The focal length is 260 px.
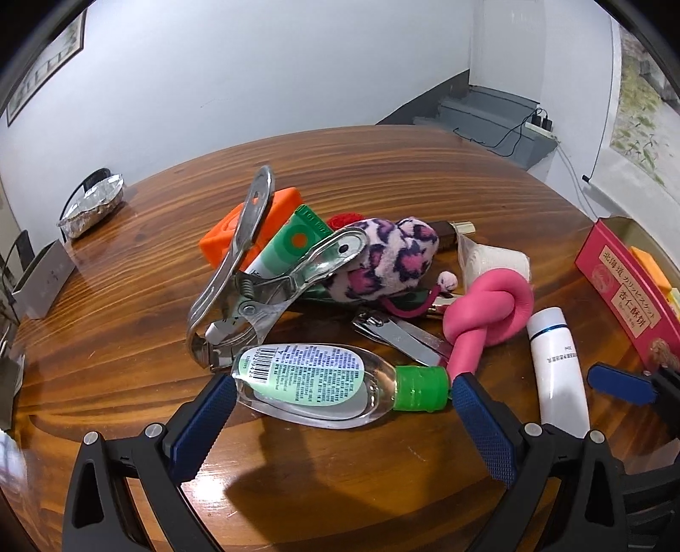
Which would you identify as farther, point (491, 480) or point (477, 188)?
point (477, 188)

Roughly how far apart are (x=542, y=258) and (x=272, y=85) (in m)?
1.703

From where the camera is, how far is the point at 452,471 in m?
0.098

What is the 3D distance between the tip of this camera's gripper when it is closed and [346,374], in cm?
2.1

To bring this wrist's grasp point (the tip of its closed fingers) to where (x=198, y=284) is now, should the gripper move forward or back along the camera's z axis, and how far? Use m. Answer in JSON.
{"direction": "forward", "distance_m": 0.060}

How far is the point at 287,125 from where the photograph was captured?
1.375 meters

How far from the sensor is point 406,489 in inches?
3.72

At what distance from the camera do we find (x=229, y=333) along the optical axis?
12.1cm

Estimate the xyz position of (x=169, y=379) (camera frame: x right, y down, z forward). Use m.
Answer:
(-0.111, 0.051, 0.134)

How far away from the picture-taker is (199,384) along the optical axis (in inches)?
5.23

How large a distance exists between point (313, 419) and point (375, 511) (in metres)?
0.054

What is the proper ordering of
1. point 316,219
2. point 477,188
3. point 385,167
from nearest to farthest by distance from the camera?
point 316,219, point 477,188, point 385,167

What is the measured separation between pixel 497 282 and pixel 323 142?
0.459 m

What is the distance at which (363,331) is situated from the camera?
14.8cm

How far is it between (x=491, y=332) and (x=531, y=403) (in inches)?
2.07

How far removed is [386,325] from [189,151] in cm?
183.4

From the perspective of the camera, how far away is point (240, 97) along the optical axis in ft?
3.784

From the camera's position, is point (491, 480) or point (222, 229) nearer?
point (491, 480)

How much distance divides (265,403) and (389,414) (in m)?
0.061

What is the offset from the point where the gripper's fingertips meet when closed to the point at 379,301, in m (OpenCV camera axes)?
(0.021, -0.033, 0.017)

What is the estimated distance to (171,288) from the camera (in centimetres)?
19.0

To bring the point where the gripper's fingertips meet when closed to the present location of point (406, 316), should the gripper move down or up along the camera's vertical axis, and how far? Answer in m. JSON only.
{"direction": "up", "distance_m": 0.025}

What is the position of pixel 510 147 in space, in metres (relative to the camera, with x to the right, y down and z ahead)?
(0.859, -0.777, 0.974)

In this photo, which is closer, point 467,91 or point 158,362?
point 158,362

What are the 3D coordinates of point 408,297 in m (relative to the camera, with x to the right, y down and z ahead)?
(0.038, -0.001, 0.149)

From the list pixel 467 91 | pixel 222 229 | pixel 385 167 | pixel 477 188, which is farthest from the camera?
pixel 467 91

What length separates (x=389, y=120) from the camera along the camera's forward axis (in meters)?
1.488
